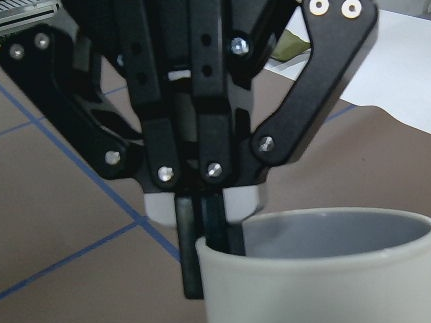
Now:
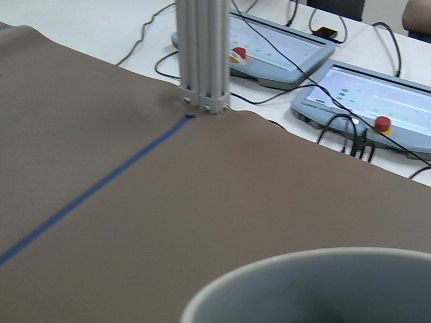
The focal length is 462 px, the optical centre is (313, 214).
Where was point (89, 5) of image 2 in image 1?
[395, 75]
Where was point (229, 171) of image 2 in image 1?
out of view
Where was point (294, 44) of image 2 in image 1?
out of view
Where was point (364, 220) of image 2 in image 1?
out of view
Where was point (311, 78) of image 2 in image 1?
out of view
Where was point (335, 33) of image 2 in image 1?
out of view
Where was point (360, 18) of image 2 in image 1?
out of view
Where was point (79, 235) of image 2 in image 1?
out of view
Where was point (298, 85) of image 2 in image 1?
out of view
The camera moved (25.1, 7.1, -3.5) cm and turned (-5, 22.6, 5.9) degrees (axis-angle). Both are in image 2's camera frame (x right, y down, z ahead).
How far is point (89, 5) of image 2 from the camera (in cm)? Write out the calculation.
Same point in image 1: (395, 75)
Lens distortion: small
Corrected for the turn = (395, 75) rotated by (5, -22.6, -5.9) degrees = (192, 28)
Disparity in x = 192 - 89 = 103 px
Pixels from centre = 192 - 313 = -121 px
Depth = (focal length × move right - pixels from centre × move ahead) / disparity = (462 × 25.1 - (-121) × (-3.5)) / 103 = (11596.2 - 423.5) / 103 = 11172.7 / 103 = 108.5 cm
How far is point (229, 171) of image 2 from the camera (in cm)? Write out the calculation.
Same point in image 1: out of view, so can't triangulate
Depth by eye ≈ 56.5 cm
